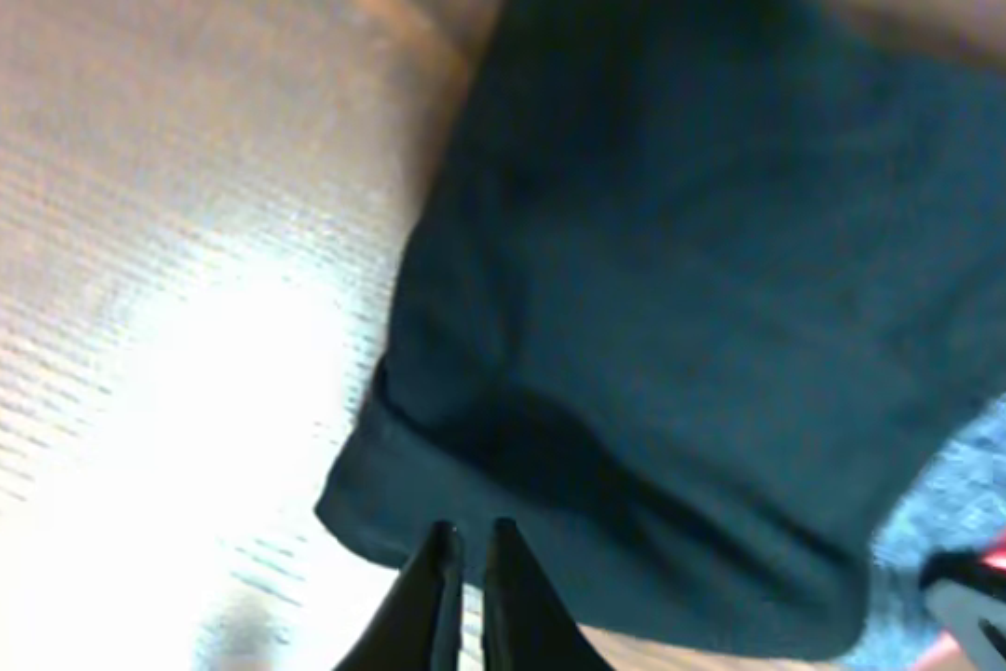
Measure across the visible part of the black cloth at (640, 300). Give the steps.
Real size ≈ 18.4 cm
Opposite edges: (418, 224), (971, 415)
Size in pixels = sqrt((971 - 418)^2 + (415 - 224)^2) = 585 px
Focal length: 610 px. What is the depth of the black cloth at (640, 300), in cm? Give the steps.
Distance = focal length * real size / size in pixels = 610 * 18.4 / 585 = 19.2 cm
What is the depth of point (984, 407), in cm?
18.9
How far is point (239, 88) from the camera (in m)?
0.162
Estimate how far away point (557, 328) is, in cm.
18.1
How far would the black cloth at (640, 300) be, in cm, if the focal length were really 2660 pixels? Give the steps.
Distance = focal length * real size / size in pixels = 2660 * 18.4 / 585 = 83.7 cm
